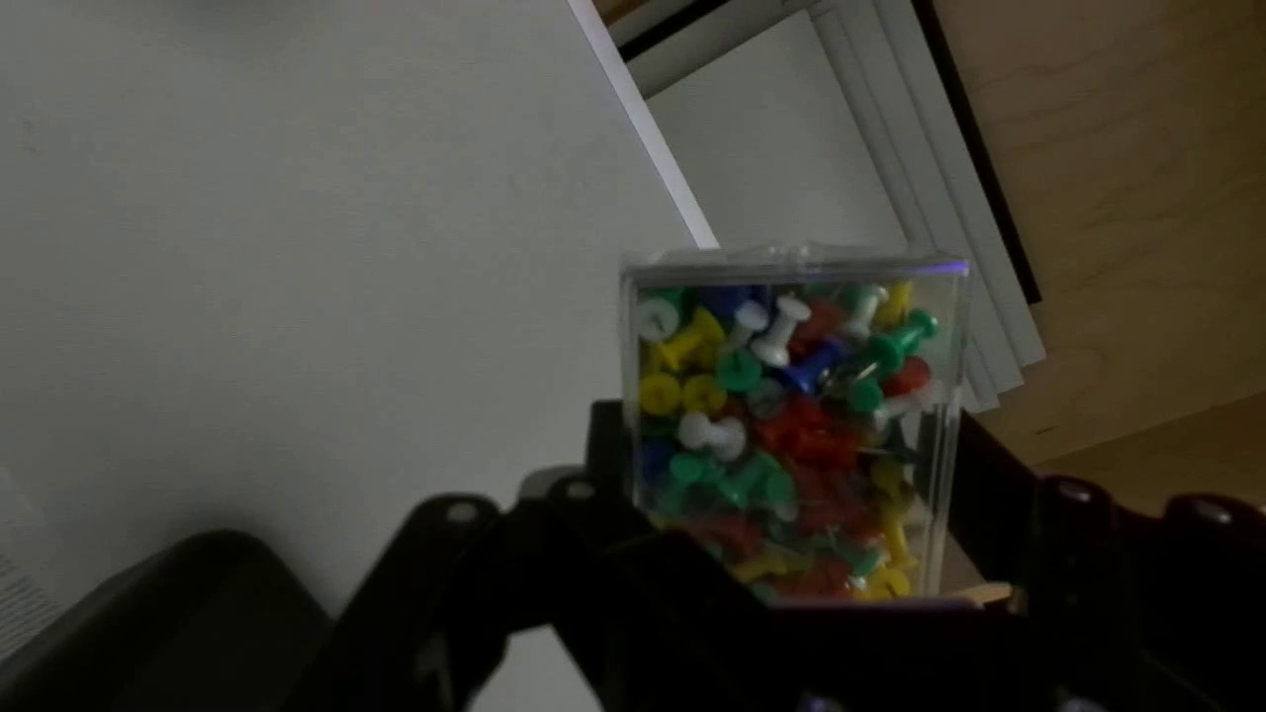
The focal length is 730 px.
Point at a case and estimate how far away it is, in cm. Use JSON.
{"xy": [793, 344], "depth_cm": 15.2}
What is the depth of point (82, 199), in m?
0.28
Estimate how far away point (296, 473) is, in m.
0.32
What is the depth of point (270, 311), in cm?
28.7
